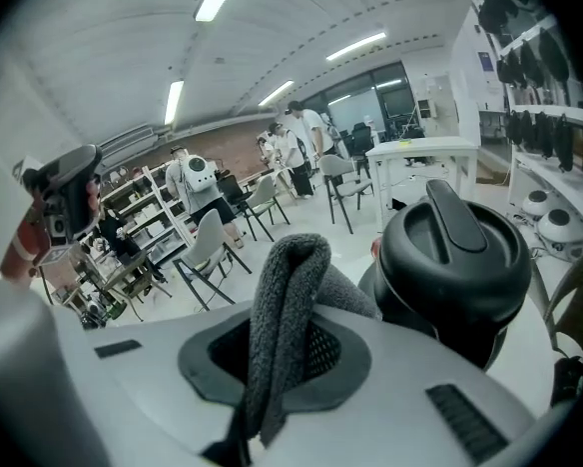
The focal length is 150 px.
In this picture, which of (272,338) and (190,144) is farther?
(190,144)

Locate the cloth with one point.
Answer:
(287, 298)

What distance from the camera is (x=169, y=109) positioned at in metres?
1.58

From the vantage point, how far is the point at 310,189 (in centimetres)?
299.7

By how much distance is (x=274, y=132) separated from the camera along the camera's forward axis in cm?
238.1

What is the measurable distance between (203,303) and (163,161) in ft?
12.53

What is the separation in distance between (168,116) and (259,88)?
92.01 inches

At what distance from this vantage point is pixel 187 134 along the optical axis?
2.91 metres

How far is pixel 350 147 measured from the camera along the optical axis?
3.72 m

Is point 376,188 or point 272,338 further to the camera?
point 376,188

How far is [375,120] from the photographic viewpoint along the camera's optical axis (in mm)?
3416

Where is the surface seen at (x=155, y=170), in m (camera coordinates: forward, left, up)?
(2.333, 2.892, 1.331)

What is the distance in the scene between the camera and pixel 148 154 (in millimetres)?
2494

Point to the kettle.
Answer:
(452, 268)

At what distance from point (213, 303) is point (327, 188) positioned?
1674 mm

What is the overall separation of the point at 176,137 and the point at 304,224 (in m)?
3.85

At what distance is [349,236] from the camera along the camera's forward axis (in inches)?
60.23

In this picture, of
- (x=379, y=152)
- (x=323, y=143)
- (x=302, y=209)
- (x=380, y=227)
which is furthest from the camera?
(x=302, y=209)

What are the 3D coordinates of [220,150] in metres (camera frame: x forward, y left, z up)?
(3.774, 2.075, 2.437)
